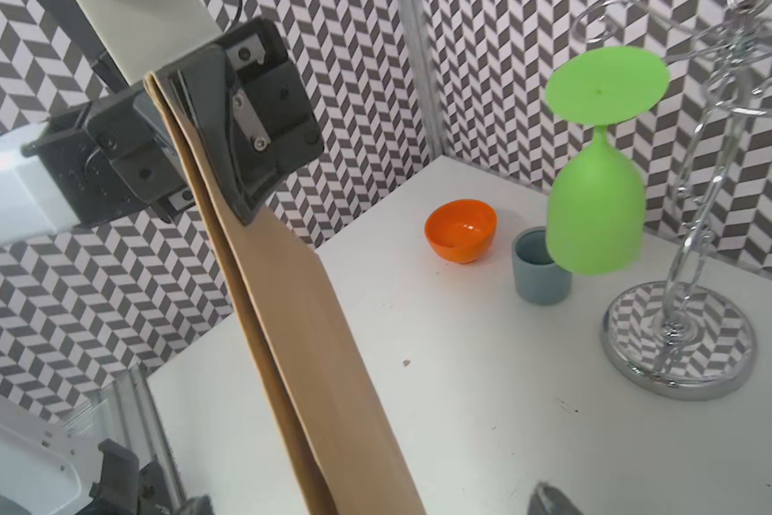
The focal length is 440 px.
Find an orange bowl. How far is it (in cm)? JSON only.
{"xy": [461, 230], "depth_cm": 73.0}
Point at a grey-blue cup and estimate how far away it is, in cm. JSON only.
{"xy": [539, 270], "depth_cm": 55.2}
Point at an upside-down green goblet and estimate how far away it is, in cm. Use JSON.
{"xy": [596, 217], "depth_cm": 37.1}
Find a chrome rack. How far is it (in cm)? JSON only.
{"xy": [678, 346], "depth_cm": 48.0}
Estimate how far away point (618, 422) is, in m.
0.462
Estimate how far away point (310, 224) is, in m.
0.855
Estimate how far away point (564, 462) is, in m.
0.452
